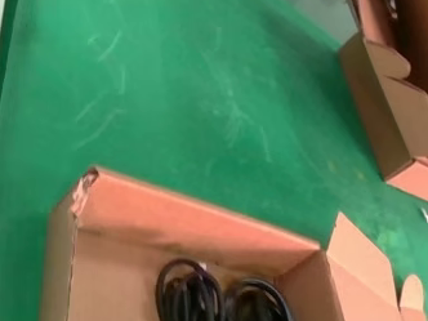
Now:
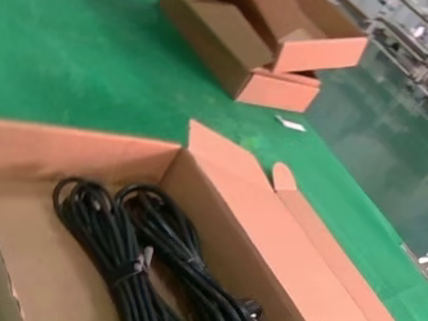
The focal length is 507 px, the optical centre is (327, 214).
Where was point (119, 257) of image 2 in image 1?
out of view
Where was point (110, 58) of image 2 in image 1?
[274, 106]
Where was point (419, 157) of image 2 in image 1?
out of view
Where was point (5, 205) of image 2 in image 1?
[104, 275]
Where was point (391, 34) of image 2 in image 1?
out of view
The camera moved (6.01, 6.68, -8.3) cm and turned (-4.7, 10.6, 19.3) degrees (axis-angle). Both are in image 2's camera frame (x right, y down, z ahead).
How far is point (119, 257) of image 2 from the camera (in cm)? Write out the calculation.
Same point in image 1: out of view, so can't triangulate
Depth ≈ 34.9 cm
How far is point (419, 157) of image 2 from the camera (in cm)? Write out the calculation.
Same point in image 1: out of view, so can't triangulate
Depth ≈ 375.3 cm
